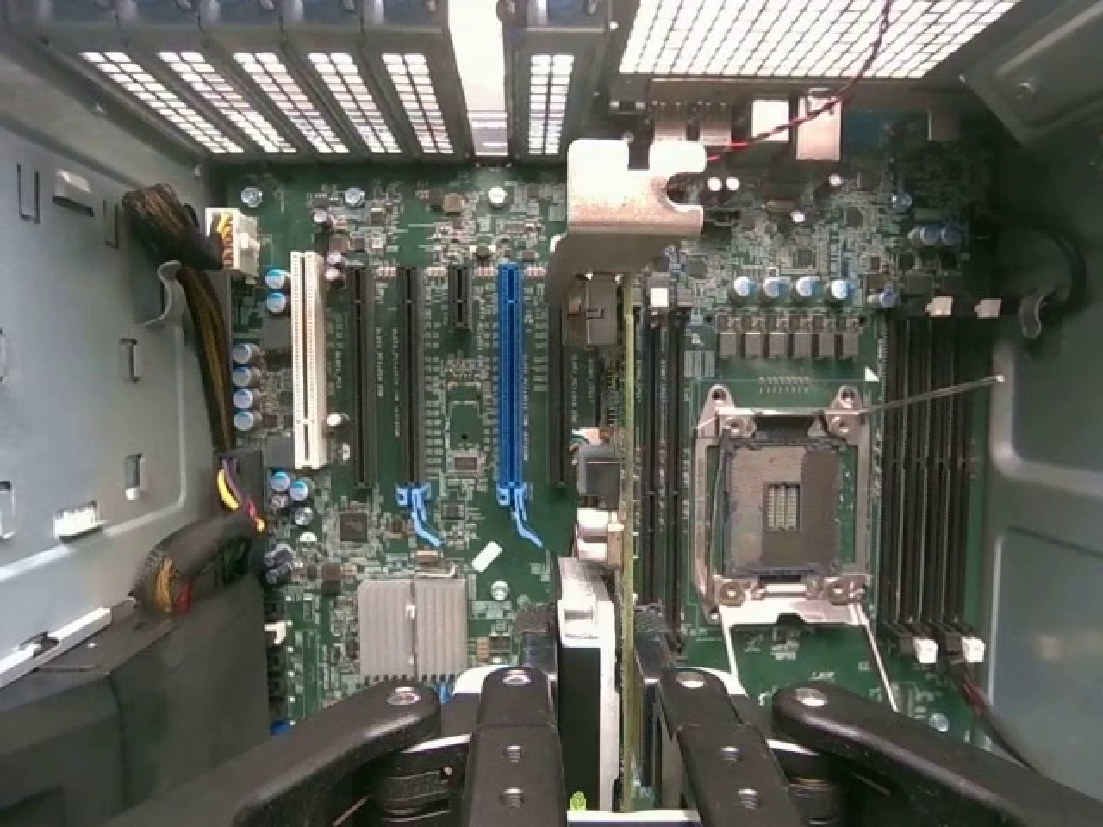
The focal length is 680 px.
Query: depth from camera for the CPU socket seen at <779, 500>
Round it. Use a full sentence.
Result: The z-distance from the camera to the CPU socket seen at <779, 500> is 29 centimeters.
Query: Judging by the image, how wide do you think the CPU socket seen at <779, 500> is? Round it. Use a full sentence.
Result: Width-wise, the CPU socket seen at <779, 500> comes in at 8 centimeters.
